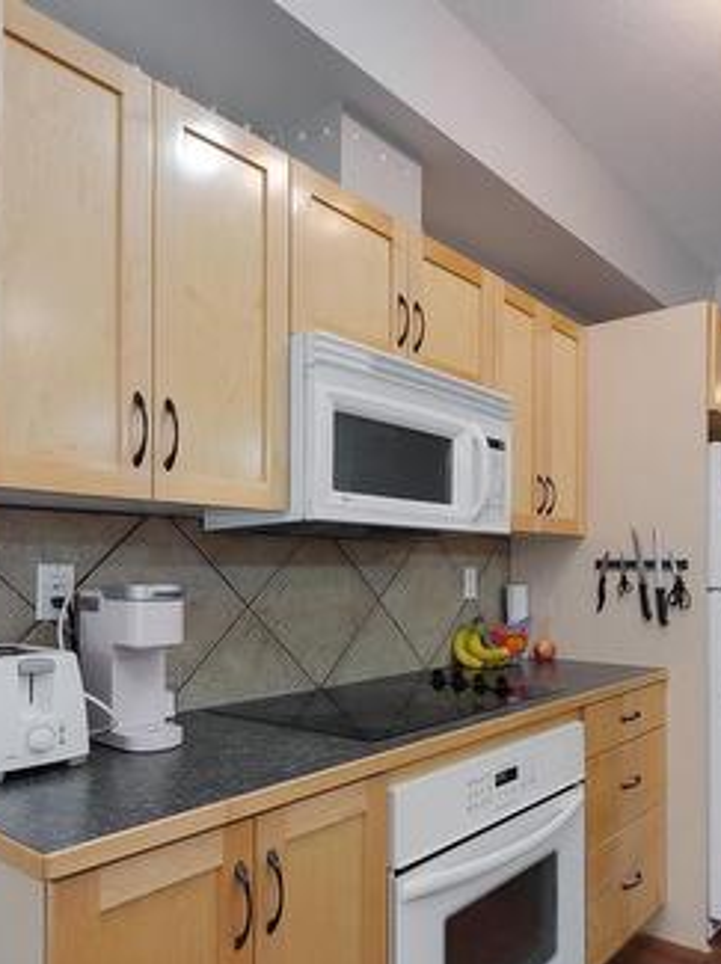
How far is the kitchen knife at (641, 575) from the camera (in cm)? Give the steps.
Edges: (637, 532), (647, 622)
Real size across the view ~ 29.3 cm
Size in pixels = sqrt((647 - 637)**2 + (622 - 532)**2) = 91 px
Focal length ~ 780 px
Distance = focal length * real size / size in pixels = 780 * 29.3 / 91 = 251.1 cm
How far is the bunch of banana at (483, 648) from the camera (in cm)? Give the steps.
Edges: (450, 652), (510, 652)
Real size across the view ~ 18.9 cm
Size in pixels = 510 - 450 = 60 px
Distance = focal length * real size / size in pixels = 780 * 18.9 / 60 = 245.7 cm
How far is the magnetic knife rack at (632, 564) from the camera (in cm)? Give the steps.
Edges: (594, 563), (688, 562)
Real size across the view ~ 30.9 cm
Size in pixels = sqrt((688 - 594)**2 + (563 - 562)**2) = 94 px
Distance = focal length * real size / size in pixels = 780 * 30.9 / 94 = 256.4 cm
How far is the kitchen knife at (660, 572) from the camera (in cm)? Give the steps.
Edges: (661, 536), (660, 627)
Real size across the view ~ 28.8 cm
Size in pixels = sqrt((661 - 660)**2 + (627 - 536)**2) = 91 px
Distance = focal length * real size / size in pixels = 780 * 28.8 / 91 = 246.9 cm
